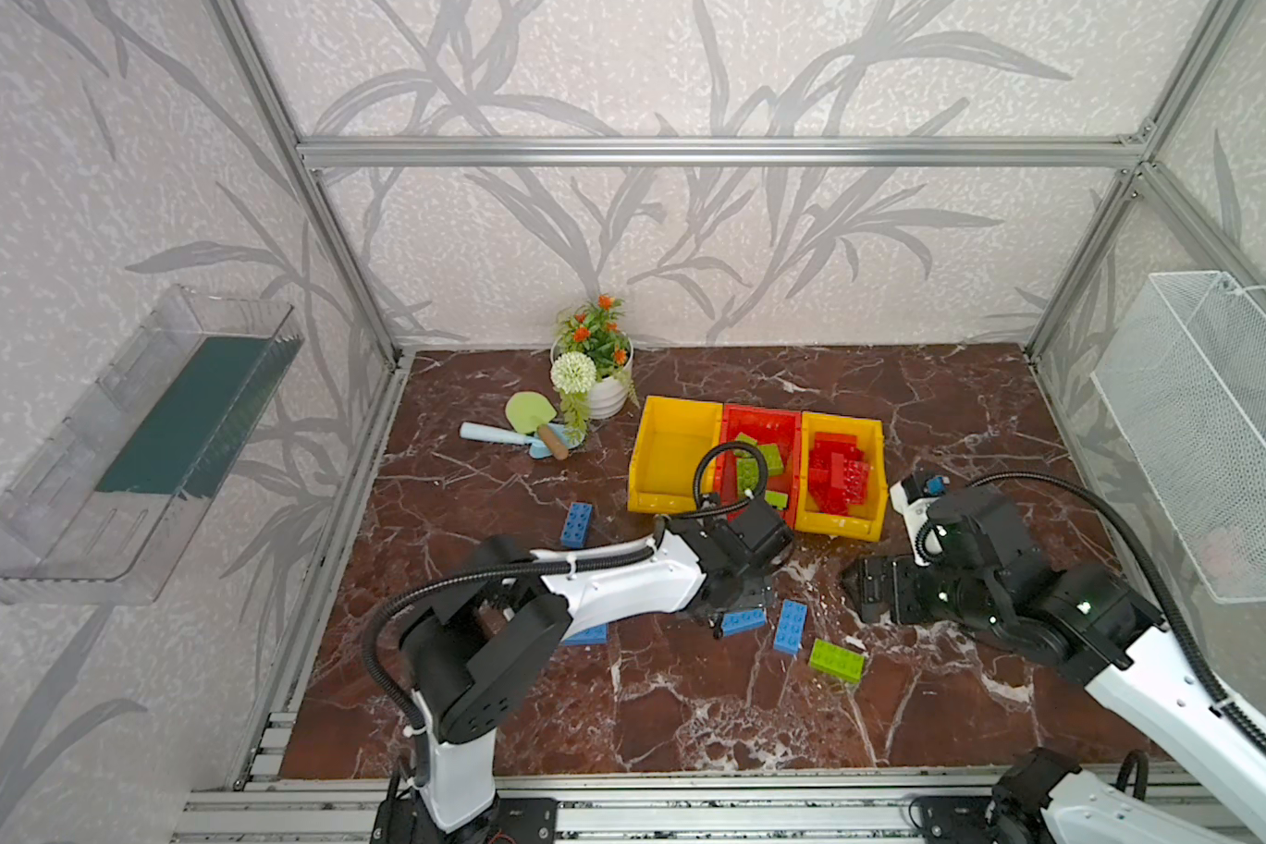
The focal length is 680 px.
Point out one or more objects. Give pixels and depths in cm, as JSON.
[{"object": "blue brick upright", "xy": [787, 639], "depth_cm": 88.1}, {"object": "green brick", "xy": [829, 656], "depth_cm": 86.6}, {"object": "green toy shovel", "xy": [528, 413], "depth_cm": 113.5}, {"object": "potted plant orange flowers", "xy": [592, 364], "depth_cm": 101.0}]
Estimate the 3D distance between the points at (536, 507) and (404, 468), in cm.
22.8
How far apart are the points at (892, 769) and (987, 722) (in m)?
0.132
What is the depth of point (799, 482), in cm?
96.3
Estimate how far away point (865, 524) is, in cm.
95.5
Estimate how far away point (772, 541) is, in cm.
72.8
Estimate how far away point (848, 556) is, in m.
0.975
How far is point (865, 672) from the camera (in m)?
0.865
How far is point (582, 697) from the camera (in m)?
0.850
